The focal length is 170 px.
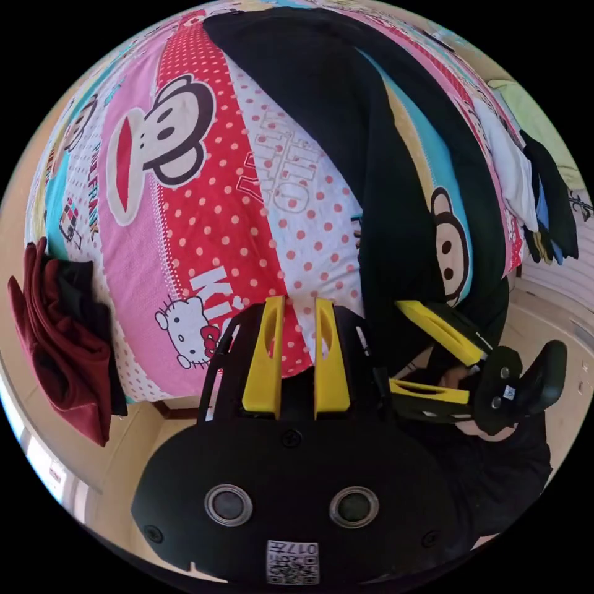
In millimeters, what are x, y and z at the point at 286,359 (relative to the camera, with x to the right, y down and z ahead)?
(-15, 64, 195)

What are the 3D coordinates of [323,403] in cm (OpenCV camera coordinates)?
(0.9, 3.9, 6.2)

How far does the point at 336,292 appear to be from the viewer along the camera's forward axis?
174mm

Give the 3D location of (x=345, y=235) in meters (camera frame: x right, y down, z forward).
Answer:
(0.044, -0.065, 0.157)

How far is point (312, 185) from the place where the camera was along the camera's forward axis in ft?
0.473

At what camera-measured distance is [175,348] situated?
17.2cm

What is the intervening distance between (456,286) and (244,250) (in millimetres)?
290

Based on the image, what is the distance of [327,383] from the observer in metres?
0.069

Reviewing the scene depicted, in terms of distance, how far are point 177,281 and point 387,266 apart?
0.716 ft

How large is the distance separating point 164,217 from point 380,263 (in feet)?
0.756

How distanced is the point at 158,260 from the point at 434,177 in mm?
345

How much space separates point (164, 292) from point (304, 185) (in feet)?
0.588

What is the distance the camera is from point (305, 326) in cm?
18.2

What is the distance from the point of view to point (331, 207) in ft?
0.489

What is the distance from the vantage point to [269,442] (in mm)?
44

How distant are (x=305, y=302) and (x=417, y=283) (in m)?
0.140

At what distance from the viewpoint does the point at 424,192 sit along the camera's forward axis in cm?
15.4

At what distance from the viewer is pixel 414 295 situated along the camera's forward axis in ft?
0.608
